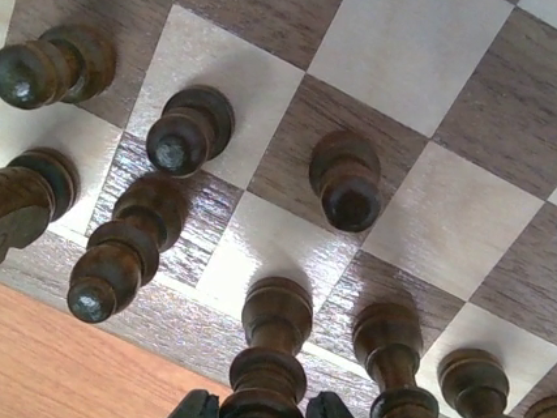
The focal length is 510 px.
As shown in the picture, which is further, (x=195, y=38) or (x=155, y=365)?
(x=155, y=365)

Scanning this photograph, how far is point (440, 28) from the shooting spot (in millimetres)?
105

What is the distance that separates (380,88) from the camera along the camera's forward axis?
0.110 metres

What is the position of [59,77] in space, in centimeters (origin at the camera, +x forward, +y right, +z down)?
(9.2, -3.9, -2.4)

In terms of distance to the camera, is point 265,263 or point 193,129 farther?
point 265,263

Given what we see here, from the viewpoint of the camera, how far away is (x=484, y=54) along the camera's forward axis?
10.6 centimetres

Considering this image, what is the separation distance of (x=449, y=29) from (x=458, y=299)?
63mm

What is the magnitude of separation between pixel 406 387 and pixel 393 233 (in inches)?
1.42

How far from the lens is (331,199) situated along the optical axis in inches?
3.58

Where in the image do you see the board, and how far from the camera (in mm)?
[418,17], 104 mm

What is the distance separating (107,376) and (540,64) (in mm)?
157

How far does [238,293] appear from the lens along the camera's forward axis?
0.129m

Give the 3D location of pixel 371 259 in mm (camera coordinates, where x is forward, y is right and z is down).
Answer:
(124, 22, 12)

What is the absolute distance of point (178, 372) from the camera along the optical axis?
0.170 m

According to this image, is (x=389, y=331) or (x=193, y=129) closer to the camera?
(x=193, y=129)

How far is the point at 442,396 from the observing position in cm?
13.7

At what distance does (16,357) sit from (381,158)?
14.1cm

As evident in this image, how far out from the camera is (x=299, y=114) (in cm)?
11.2
